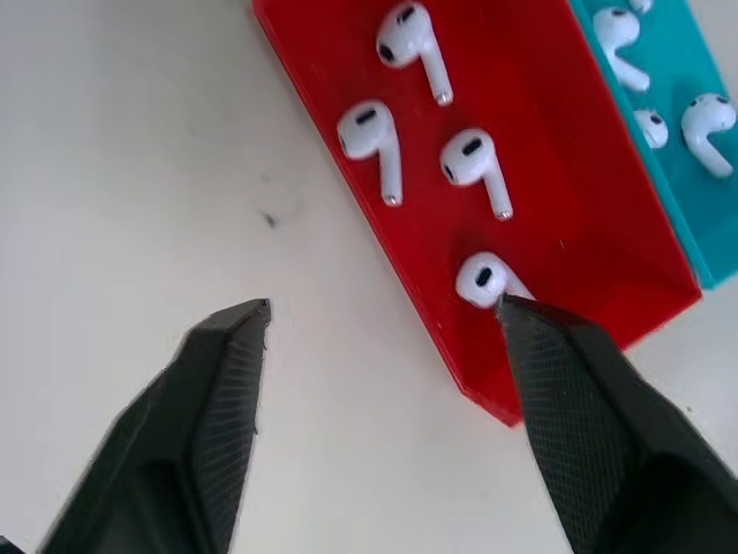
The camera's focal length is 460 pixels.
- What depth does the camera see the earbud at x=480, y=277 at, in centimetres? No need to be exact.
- 18 centimetres.
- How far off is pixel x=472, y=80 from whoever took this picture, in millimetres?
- 189 millimetres.
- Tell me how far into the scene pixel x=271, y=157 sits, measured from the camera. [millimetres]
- 173 millimetres.
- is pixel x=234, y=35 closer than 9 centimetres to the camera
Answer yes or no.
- No.
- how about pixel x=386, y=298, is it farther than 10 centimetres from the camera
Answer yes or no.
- Yes.
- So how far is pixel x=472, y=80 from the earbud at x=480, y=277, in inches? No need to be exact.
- 3 inches.
